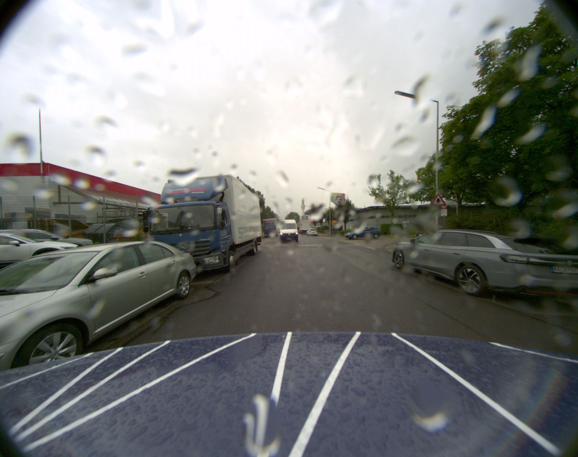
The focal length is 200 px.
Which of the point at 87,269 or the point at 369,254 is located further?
the point at 369,254

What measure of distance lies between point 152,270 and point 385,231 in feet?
109

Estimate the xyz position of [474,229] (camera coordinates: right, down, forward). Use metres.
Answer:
(10.99, -0.09, 12.08)

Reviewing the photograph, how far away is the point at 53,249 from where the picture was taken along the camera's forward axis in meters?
9.27

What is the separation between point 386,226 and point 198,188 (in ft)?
102

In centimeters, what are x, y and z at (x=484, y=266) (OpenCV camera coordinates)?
(423, 77, 441)

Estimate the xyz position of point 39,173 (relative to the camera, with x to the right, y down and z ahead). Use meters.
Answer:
(-27.39, -6.21, 22.17)

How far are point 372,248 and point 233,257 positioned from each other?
38.8ft

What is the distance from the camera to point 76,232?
17.2 m

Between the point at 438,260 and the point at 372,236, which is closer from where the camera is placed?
the point at 438,260

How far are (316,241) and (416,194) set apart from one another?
1133 centimetres

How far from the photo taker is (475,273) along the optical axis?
4.84 metres

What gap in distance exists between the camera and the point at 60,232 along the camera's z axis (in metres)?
17.5

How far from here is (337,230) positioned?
38166 mm

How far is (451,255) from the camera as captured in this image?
5.33 meters

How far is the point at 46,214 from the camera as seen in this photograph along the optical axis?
17962 millimetres

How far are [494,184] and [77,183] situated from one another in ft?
135

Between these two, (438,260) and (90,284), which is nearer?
(90,284)

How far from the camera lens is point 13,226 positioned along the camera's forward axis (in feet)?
51.8

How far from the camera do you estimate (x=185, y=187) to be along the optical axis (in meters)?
7.19

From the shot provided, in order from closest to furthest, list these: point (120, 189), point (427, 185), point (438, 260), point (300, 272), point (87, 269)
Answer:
point (87, 269) < point (438, 260) < point (300, 272) < point (427, 185) < point (120, 189)

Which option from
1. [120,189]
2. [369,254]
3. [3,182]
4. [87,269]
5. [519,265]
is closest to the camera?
[87,269]

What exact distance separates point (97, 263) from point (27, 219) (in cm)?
2282
